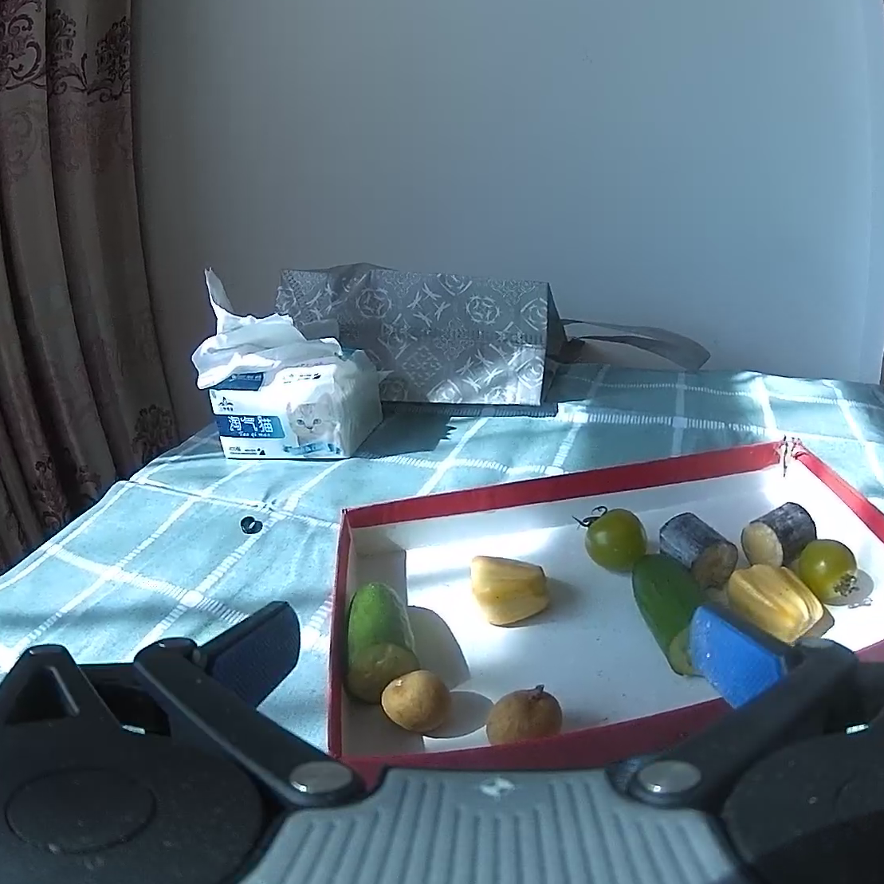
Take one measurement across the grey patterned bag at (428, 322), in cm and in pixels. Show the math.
Physical size ~ 12.4 cm
Edge pixels: (420, 402), (433, 274)
Size in the image = sqrt((433 - 420)**2 + (402 - 274)**2) = 129 px
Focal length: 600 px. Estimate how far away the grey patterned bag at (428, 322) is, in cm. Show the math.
Distance = focal length * physical size / size in the image = 600 * 12.4 / 129 = 57.7 cm
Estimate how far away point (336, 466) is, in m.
0.485
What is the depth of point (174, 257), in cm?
97.2
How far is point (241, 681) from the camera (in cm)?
10.7
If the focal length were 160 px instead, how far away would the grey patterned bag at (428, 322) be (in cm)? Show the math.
Distance = focal length * physical size / size in the image = 160 * 12.4 / 129 = 15.4 cm
